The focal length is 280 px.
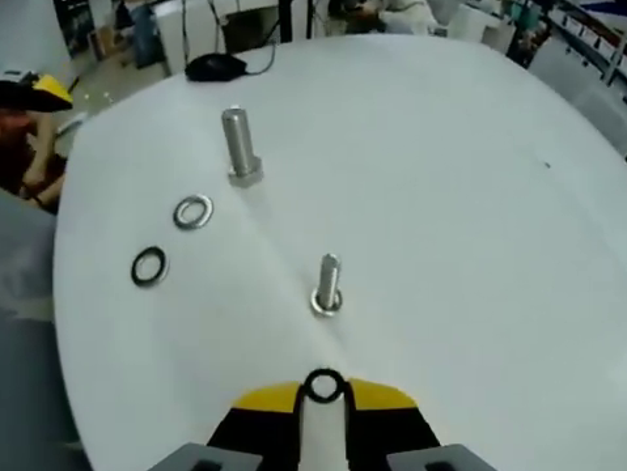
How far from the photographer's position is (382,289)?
0.600 ft

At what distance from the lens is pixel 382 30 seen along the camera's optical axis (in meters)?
1.582

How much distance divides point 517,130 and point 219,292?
18.16 inches

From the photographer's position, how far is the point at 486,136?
0.300m

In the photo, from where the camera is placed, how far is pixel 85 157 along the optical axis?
0.926 ft

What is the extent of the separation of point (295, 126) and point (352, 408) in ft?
0.900

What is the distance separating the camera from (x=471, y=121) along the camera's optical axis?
0.319 metres

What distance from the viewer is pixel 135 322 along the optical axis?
165mm

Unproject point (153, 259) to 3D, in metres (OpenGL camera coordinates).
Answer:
(-0.127, -0.017, -0.194)

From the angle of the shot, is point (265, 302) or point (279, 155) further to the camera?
point (279, 155)

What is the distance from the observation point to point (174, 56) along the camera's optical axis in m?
1.593

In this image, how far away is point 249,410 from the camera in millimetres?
74

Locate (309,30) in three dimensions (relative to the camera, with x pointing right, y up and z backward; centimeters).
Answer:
(-2.7, 138.4, -149.2)

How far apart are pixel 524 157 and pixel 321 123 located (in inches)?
10.80

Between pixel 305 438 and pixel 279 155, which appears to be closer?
pixel 305 438

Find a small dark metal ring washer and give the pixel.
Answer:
(323,387)

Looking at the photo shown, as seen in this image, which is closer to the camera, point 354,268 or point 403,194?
point 354,268

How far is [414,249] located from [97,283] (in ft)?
0.861
